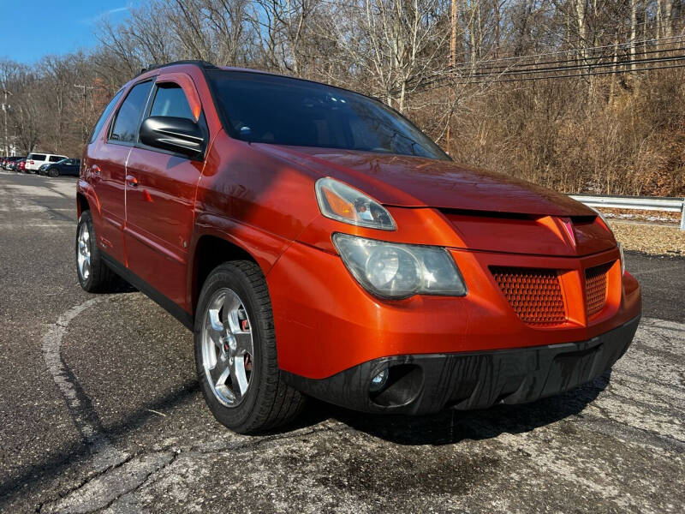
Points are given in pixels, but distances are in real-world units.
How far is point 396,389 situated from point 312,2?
2414 cm

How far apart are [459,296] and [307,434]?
3.42 ft

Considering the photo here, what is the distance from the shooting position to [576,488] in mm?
2176

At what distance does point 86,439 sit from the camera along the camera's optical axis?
237 cm

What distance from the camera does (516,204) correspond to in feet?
7.42

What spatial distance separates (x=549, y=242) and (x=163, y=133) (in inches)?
73.9

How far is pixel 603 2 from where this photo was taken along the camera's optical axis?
28375 millimetres

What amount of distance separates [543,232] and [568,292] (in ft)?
0.83

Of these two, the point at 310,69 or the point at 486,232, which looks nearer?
the point at 486,232

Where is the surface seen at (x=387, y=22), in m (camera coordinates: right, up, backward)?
(1.20, 6.24, -14.75)

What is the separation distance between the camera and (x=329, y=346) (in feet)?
6.35

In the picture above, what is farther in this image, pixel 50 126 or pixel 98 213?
pixel 50 126

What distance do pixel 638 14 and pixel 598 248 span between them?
31.8 metres

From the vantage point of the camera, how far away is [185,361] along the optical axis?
3.36 metres

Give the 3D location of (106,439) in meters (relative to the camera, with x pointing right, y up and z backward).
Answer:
(-1.01, -0.78, -2.37)

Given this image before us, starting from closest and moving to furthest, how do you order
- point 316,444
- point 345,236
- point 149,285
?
point 345,236, point 316,444, point 149,285

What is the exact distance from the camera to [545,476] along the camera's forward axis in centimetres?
224

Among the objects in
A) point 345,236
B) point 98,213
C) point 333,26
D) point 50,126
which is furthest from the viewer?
point 50,126

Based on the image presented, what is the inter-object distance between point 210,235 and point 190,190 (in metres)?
0.34

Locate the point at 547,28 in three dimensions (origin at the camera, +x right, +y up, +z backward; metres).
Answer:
(10.90, 12.13, -29.41)

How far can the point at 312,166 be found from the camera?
2273mm

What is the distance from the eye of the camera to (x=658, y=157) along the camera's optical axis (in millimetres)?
19188

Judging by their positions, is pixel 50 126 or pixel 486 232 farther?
pixel 50 126
